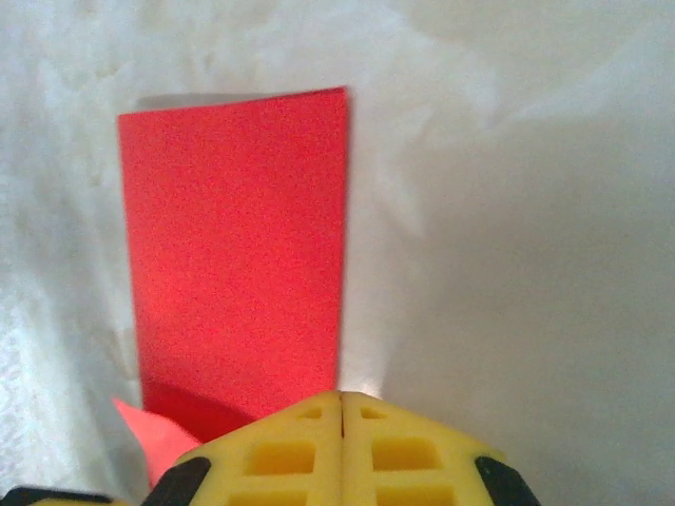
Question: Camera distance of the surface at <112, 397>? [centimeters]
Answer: It's about 19.5cm away.

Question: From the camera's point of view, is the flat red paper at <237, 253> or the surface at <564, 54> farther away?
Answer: That's the flat red paper at <237, 253>.

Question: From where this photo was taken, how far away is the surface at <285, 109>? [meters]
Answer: Close to 0.107m.

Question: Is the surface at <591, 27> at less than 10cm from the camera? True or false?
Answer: true

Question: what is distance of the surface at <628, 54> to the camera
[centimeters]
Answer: Around 6.3cm.

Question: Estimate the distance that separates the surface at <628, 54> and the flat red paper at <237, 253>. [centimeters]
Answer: Just about 10.2cm.

